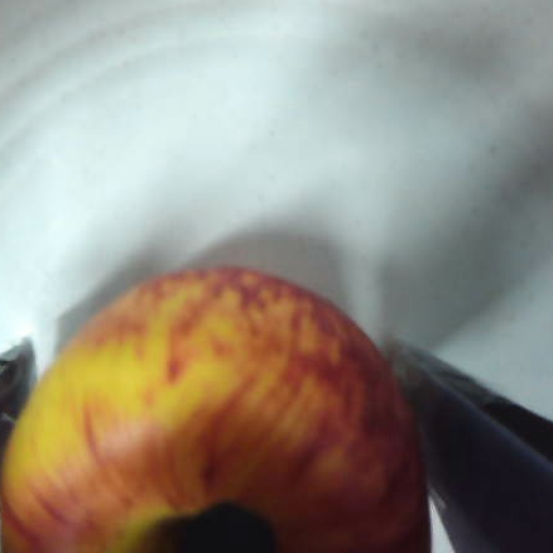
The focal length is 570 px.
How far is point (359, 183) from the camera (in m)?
0.127
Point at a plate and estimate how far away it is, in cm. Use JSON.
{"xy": [374, 126], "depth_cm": 12.5}
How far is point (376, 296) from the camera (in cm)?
13.0
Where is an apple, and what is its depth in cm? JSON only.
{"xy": [222, 395], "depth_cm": 7.6}
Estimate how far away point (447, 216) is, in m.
0.127
